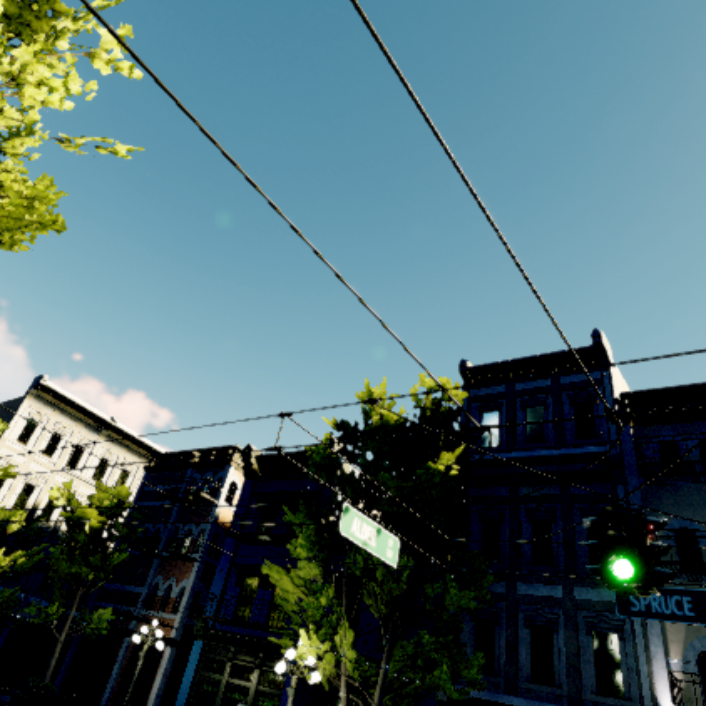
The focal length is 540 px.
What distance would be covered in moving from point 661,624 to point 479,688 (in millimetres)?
4923

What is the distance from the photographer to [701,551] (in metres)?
15.1

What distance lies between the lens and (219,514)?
26.3m

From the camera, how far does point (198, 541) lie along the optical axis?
85.1 ft

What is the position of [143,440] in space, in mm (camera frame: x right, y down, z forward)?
(-13545, 5404, 34009)

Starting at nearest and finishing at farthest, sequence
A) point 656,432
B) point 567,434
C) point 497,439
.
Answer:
1. point 656,432
2. point 567,434
3. point 497,439

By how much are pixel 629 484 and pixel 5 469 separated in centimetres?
2159

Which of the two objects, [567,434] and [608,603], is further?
[567,434]

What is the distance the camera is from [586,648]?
15369 mm

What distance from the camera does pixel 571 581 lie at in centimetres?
1616

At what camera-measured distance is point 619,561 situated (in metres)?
6.95

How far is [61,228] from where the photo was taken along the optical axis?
267 inches

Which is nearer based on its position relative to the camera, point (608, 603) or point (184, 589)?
point (608, 603)

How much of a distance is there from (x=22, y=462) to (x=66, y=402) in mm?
3847

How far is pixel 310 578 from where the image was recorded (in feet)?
48.7

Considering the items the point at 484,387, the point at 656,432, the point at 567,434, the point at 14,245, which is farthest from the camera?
the point at 484,387

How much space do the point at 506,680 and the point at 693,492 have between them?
7.17 m

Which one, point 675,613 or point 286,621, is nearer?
point 675,613

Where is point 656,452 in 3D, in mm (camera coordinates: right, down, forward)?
(8794, 2760, 16875)

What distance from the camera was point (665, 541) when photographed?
616 inches

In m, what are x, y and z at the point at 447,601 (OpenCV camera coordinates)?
(2.19, 5.89, 13.94)

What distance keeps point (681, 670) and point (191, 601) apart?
18.1 m

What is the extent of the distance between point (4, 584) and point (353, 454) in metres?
22.0
